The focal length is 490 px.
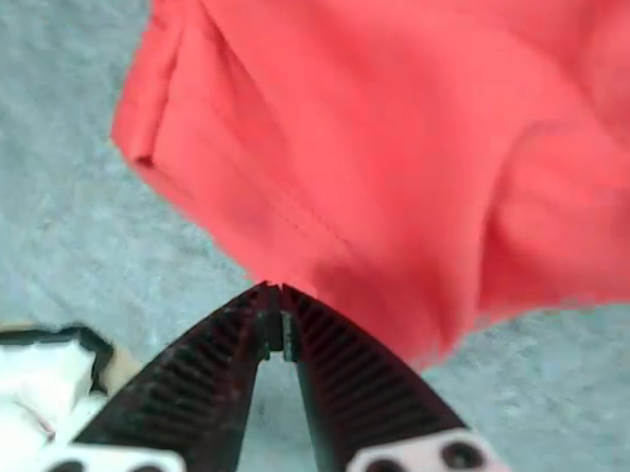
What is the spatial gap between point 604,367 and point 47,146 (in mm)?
183

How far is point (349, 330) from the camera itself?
11.4 cm

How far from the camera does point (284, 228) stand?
0.14 metres

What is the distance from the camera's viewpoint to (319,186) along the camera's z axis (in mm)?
131

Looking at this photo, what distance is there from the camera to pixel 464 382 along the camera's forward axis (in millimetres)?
170

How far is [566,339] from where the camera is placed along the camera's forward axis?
15.7 cm

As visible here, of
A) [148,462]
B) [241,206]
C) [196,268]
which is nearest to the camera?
[148,462]

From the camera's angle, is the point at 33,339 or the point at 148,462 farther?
the point at 33,339

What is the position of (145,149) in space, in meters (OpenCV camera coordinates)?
(-0.045, -0.023, 0.130)

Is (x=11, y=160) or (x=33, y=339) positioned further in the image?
(x=33, y=339)

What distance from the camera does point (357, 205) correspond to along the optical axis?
13.2 centimetres

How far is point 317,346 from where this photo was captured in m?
0.11

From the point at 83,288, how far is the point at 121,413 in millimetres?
92

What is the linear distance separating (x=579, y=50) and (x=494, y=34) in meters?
0.02

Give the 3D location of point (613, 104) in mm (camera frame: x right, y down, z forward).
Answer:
(69, -31, 116)

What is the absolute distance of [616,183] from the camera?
0.389 ft

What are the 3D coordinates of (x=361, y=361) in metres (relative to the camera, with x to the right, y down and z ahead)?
(0.010, 0.026, 0.103)

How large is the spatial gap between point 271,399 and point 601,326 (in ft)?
0.37

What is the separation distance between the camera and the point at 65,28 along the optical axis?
0.12 m

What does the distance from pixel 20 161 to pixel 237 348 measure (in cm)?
9.0

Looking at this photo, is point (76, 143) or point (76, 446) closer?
point (76, 446)

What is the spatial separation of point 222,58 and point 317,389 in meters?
0.08

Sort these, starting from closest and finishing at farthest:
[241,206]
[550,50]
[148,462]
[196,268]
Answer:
[148,462] < [550,50] < [241,206] < [196,268]
